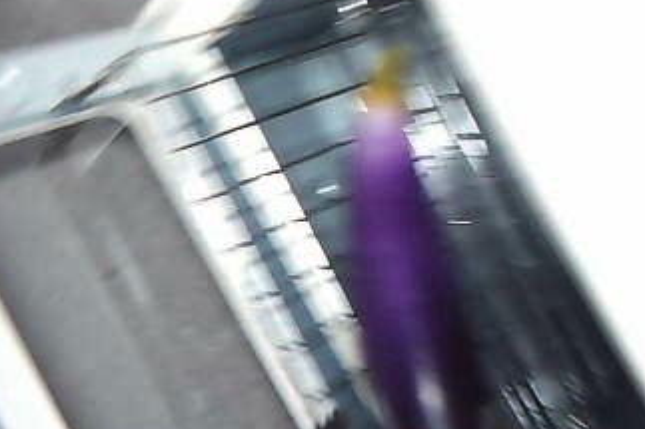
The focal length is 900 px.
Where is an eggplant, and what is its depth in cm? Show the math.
Pixel: (420, 350)
Edge pixels: (354, 294), (451, 270)
Size in pixels = √((451 - 354)² + (294 - 270)²) = 100 px
Actual size ≈ 4.4 cm
Distance = focal length × actual size / size in pixels = 900 × 4.4 / 100 = 39.6 cm
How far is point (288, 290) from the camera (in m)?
0.418
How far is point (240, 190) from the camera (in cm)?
41.5
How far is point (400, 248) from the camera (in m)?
0.369
